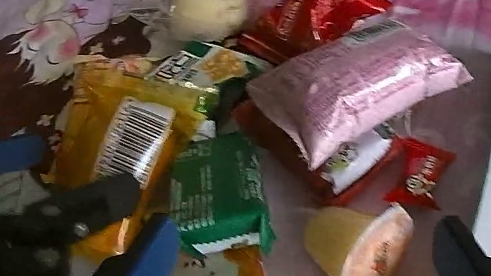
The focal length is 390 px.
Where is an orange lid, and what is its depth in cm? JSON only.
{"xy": [359, 251], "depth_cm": 14.2}
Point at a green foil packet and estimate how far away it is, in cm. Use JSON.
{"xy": [220, 191], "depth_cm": 15.8}
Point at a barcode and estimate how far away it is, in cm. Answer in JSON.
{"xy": [124, 134], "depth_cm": 15.4}
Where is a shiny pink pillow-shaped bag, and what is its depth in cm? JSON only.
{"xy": [352, 93], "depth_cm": 16.5}
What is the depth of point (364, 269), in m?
0.147
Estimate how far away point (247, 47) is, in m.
0.264
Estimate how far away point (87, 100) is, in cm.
16.2
